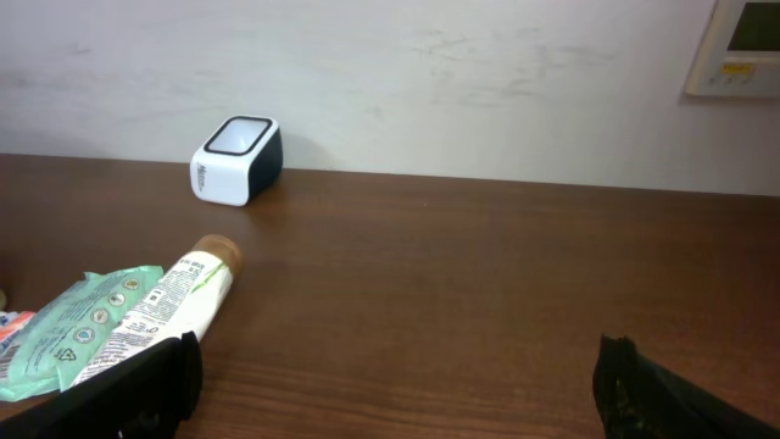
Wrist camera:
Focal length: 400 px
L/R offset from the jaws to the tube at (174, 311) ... Left: 163 mm
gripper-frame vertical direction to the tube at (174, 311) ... Down
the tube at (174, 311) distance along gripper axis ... 171 mm
